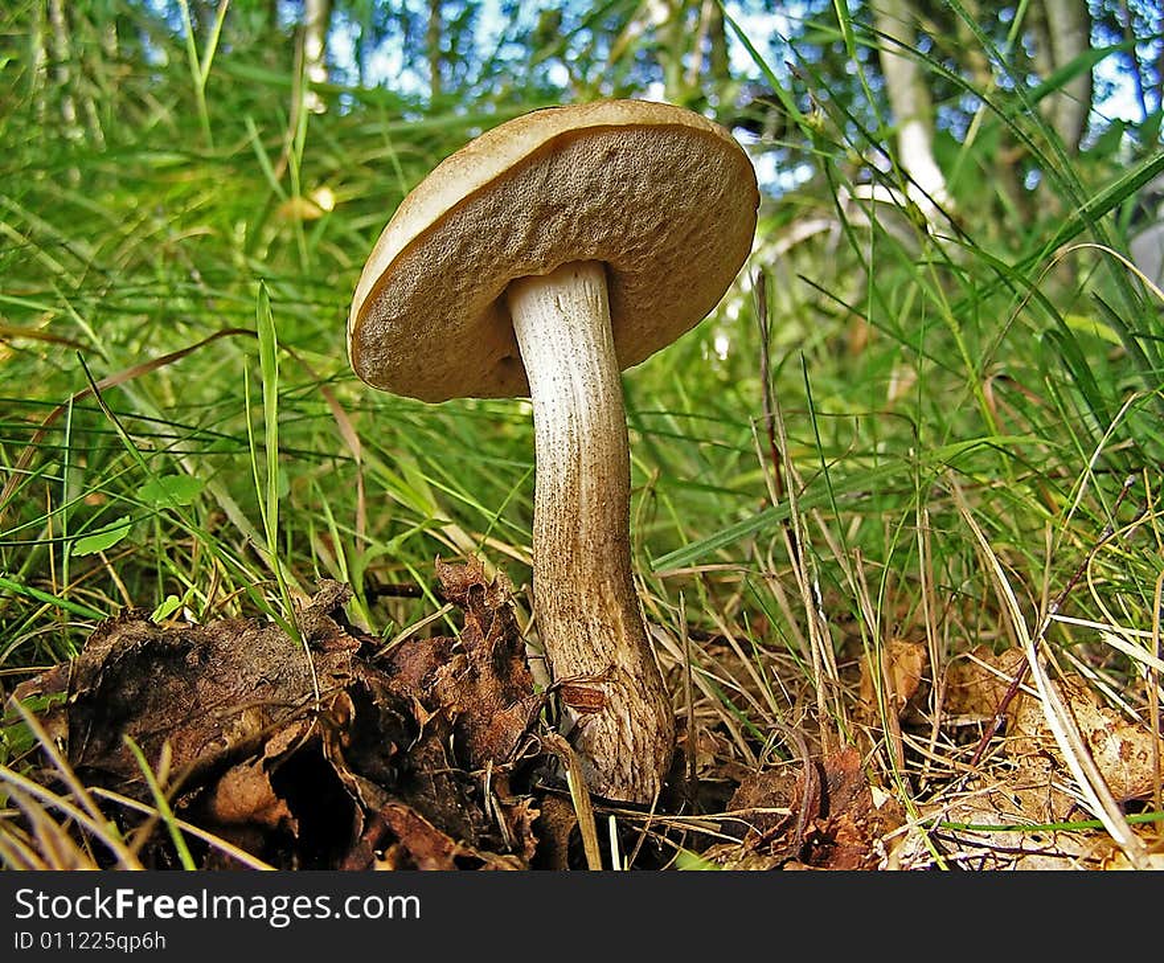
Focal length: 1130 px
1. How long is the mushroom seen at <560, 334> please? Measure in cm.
12.1 centimeters
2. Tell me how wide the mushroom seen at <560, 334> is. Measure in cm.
6.5 centimeters
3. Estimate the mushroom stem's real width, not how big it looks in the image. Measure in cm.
1.7 centimeters
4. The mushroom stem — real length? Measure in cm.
9.7 centimeters
